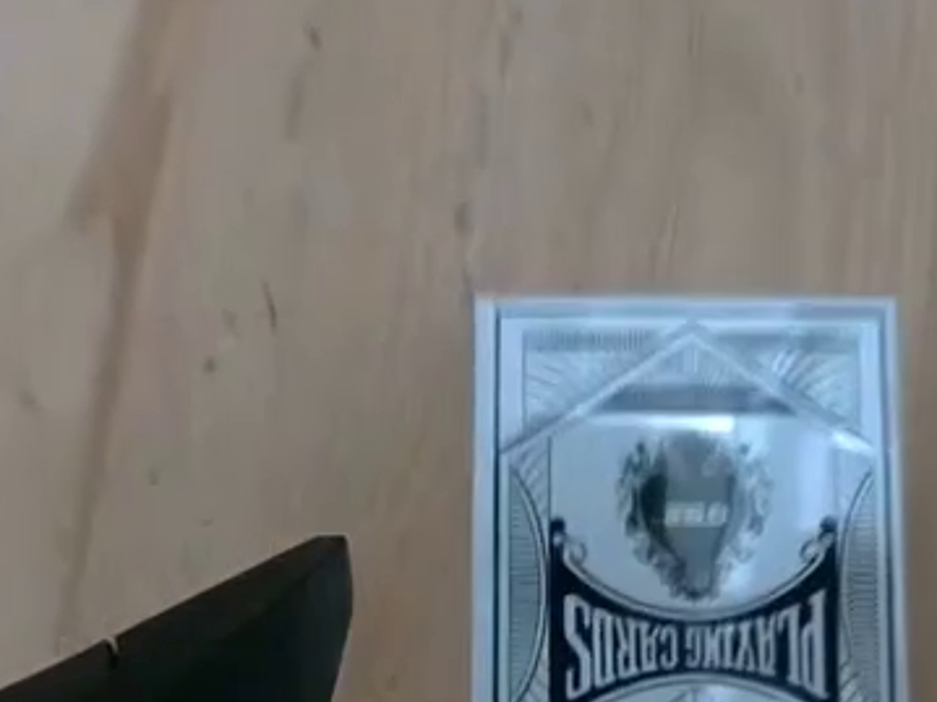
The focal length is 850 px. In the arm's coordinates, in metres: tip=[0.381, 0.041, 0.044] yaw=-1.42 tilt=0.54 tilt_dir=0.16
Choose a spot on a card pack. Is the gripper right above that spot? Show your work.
Card pack: pixel (690, 588)
Spot straight below the gripper: (637, 567)
Error right in the picture ≈ 0.009 m
Error up in the picture ≈ -0.002 m
Picture right, in the arm's axes = (cos(yaw), sin(yaw)) = (cos(-1.42), sin(-1.42)) = (0.150, -0.989)
Picture up, in the arm's axes = (-sin(yaw), cos(yaw)) = (0.989, 0.150)
Move = error right × picture right + error up × picture up = 0.009 × (0.150, -0.989) + (-0.002) × (0.989, 0.150) = (-0.001, -0.009) m
Target = tip + move = (0.381, 0.041) + (-0.001, -0.009) = (0.380, 0.032) m
Length of the move = √((-0.001)² + (-0.009)²) = 0.009 m
Lined up (within 0.02 m)? 0.009 < 0.02, so yes
